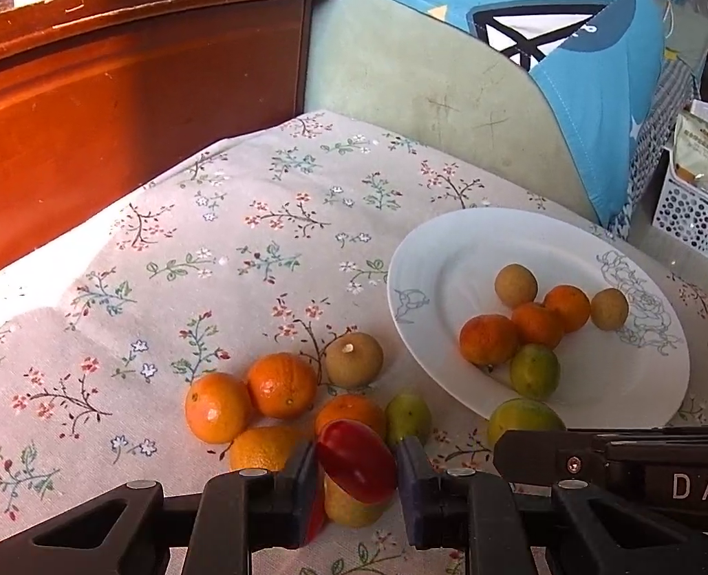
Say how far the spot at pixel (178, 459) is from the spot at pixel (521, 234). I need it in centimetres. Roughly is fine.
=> Straight line: 28 centimetres.
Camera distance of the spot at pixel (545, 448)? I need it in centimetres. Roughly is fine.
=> It's 15 centimetres away.
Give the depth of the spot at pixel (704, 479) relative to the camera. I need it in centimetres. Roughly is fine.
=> 8 centimetres from the camera.
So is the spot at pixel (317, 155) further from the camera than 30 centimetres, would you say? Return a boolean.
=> True
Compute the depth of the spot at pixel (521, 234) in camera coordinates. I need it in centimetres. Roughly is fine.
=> The spot at pixel (521, 234) sits about 37 centimetres away.
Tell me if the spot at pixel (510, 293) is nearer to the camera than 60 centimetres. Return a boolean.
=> True
